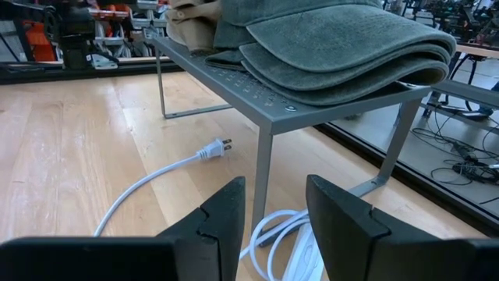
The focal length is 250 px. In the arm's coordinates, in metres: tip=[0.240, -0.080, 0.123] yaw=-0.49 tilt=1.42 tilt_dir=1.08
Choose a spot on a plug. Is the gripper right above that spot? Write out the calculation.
Plug: at (214, 151)
Going straight down, the gripper lands: below the picture
Error right in the picture ~ -0.058 m
Error up in the picture ~ 0.219 m
Picture right, in the arm's axes = (cos(yaw), sin(yaw)) = (cos(-0.49), sin(-0.49)) = (0.882, -0.471)
Picture up, in the arm's axes = (-sin(yaw), cos(yaw)) = (0.471, 0.882)
Move = error right * picture right + error up * picture up = -0.058 * (0.882, -0.471) + 0.219 * (0.471, 0.882) = (0.052, 0.220) m
New position = tip + move = (0.240, -0.080) + (0.052, 0.220) = (0.292, 0.140) m
Distance to move = sqrt(0.052**2 + 0.220**2) = 0.226 m
Lined up (within 0.02 m)? 0.226 >= 0.02, so no
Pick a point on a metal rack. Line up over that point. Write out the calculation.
Metal rack: at (281, 115)
Going straight down, the gripper lands: below the picture
Error right in the picture ~ 0.011 m
Error up in the picture ~ 0.083 m
Picture right, in the arm's axes = (cos(yaw), sin(yaw)) = (cos(-0.49), sin(-0.49)) = (0.882, -0.471)
Picture up, in the arm's axes = (-sin(yaw), cos(yaw)) = (0.471, 0.882)
Move = error right * picture right + error up * picture up = 0.011 * (0.882, -0.471) + 0.083 * (0.471, 0.882) = (0.049, 0.068) m
New position = tip + move = (0.240, -0.080) + (0.049, 0.068) = (0.289, -0.012) m
Distance to move = sqrt(0.049**2 + 0.068**2) = 0.084 m
Lined up already (within 0.02 m)? 0.084 >= 0.02, so no
